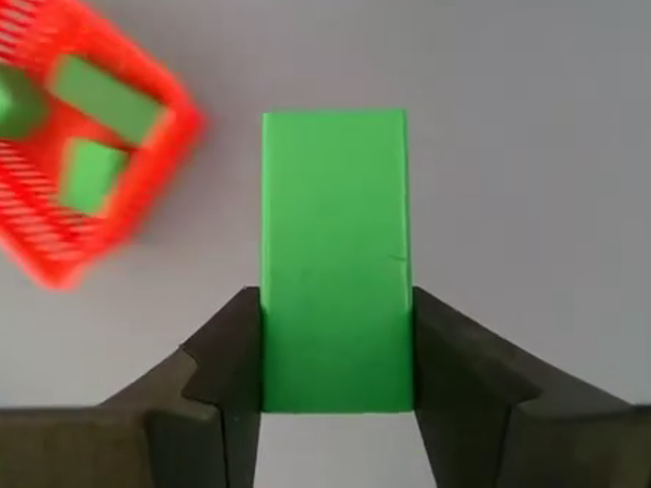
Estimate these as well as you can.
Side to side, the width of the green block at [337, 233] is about 3 cm.
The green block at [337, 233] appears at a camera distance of 10 cm.
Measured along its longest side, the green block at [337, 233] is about 6 cm.
